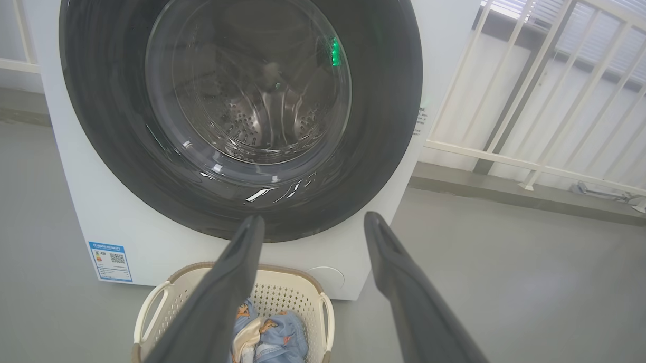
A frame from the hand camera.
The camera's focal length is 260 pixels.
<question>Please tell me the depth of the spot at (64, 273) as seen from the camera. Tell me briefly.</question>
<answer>That's 56 centimeters.</answer>
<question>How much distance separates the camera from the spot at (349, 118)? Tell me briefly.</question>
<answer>I'd estimate 40 centimeters.</answer>
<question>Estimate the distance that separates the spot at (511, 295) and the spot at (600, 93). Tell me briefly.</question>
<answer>The distance is about 141 centimeters.</answer>
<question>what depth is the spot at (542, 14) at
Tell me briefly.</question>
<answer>Estimated at 123 centimeters.</answer>
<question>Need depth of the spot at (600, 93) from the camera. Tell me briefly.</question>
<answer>About 139 centimeters.</answer>
